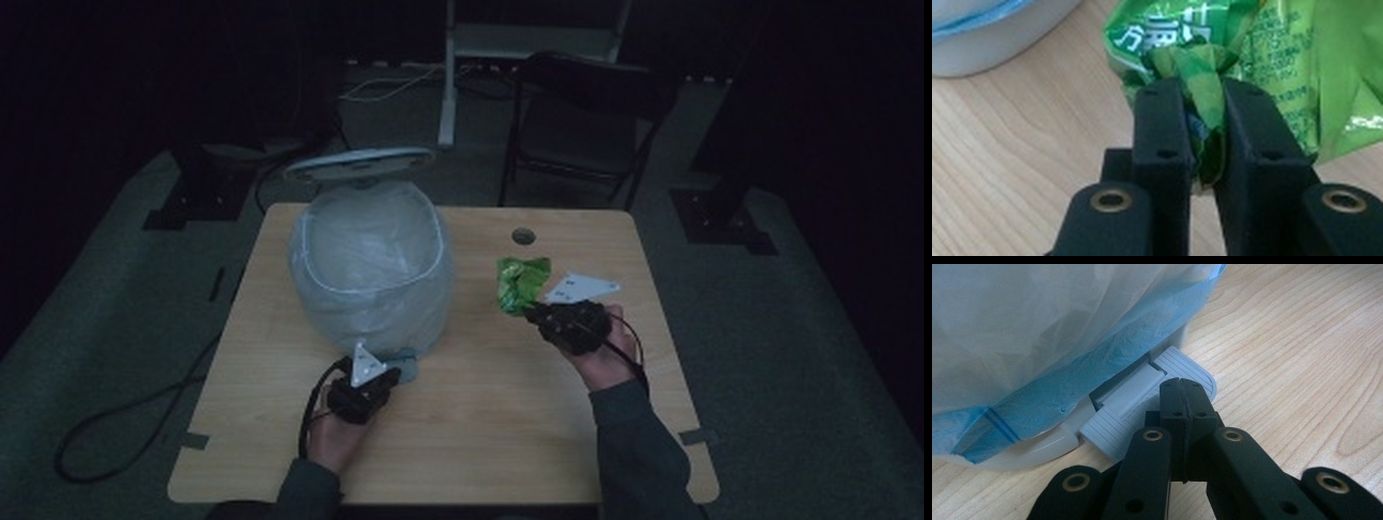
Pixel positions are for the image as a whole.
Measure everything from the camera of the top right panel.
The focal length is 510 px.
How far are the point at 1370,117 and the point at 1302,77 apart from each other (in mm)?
21

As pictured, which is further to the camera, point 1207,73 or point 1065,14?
point 1065,14

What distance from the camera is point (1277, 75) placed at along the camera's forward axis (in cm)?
12.2

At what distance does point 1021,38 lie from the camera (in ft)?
0.91

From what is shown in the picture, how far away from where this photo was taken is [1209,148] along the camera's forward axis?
0.10m

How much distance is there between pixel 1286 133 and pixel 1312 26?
0.153 feet

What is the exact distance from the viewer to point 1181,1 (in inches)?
4.96

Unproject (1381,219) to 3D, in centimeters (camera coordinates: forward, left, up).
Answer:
(6.8, -3.0, -1.2)

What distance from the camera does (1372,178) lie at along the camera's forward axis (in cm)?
28.3

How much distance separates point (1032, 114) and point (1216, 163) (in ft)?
0.63

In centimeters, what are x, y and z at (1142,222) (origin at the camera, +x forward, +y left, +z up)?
(6.8, 0.2, -1.3)

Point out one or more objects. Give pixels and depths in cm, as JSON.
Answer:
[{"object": "green wrapper", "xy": [1353, 19], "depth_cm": 12.3}]

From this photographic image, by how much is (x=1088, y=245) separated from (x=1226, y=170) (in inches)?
1.48

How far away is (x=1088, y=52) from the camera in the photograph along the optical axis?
0.990 ft

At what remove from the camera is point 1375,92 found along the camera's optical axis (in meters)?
0.13

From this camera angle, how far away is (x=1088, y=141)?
0.27 meters

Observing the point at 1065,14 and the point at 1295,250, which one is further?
the point at 1065,14

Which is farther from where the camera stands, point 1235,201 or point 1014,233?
point 1014,233
